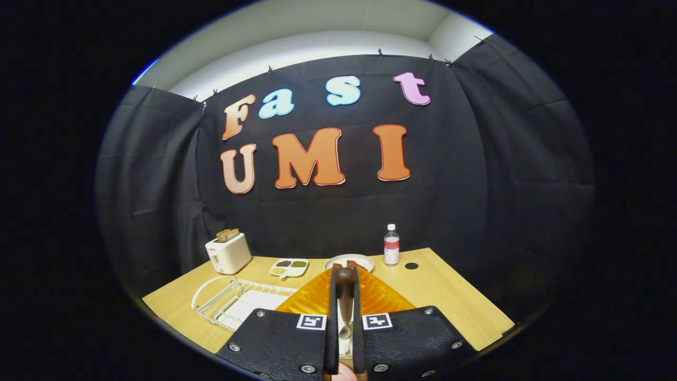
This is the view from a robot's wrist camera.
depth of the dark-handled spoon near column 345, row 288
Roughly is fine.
Approx. 110 mm.
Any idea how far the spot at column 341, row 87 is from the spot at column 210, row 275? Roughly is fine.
Approx. 1187 mm.
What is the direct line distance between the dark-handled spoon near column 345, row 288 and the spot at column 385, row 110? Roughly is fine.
Approx. 838 mm.
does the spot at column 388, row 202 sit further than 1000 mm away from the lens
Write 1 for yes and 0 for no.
0
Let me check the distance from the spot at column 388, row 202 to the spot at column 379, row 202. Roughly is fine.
Approx. 41 mm.
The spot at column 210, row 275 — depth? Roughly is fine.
Approx. 486 mm.
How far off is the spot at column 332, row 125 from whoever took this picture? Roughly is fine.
Approx. 740 mm.
